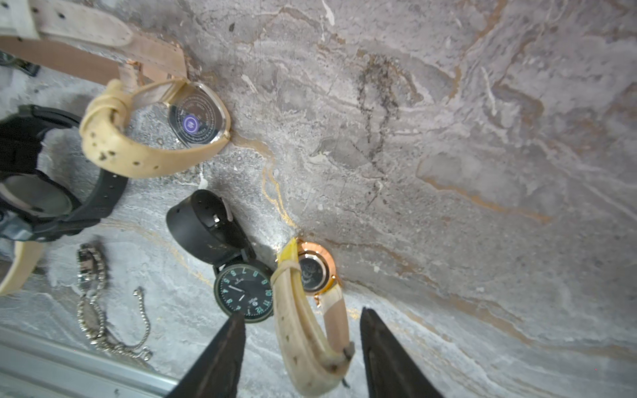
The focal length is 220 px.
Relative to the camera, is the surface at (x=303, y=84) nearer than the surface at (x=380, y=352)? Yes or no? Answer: no
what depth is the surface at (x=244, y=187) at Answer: 143mm
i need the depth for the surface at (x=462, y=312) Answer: 128mm
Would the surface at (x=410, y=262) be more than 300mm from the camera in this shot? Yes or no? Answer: no
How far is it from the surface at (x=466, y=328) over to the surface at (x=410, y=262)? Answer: 48mm
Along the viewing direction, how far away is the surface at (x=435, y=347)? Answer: 134mm
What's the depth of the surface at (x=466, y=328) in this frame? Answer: 129mm
